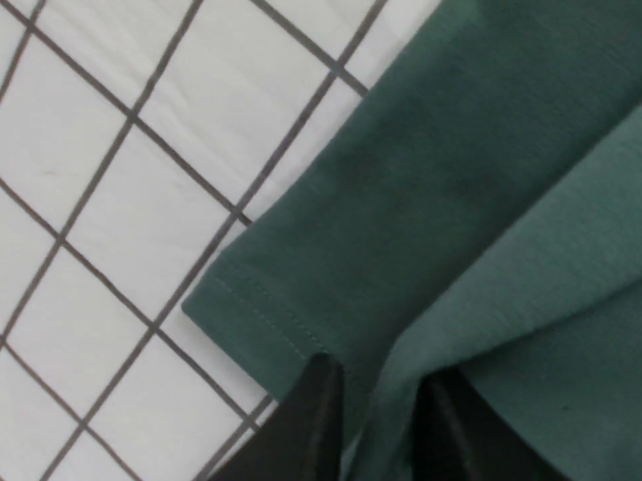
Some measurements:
Question: How far is the surface at (179, 455) from the surface at (155, 107)? (Unit: cm) Roughly is fine. Digits only.
Answer: 11

Question: How far is the surface at (339, 252) from the surface at (569, 194)? (Unit: cm) Roughly is fine. Digits only.
Answer: 6

Question: How far is the surface at (158, 178) from the surface at (272, 298)? (Unit: cm) Roughly is fine. Digits only.
Answer: 6

Question: What distance is the surface at (339, 252) from the camera at? (Unit: cm) Roughly is fine. Digits only.
Answer: 15

Question: Depth estimate for the surface at (179, 455), please. (Unit: cm) Roughly is fine. Digits only.
Answer: 21

Question: Say the depth of the surface at (569, 194). (Unit: cm) Roughly is fine. Digits only.
Answer: 12

Question: distance from camera to the surface at (272, 298)? (Unit: cm) Roughly is fine. Digits only.
Answer: 16

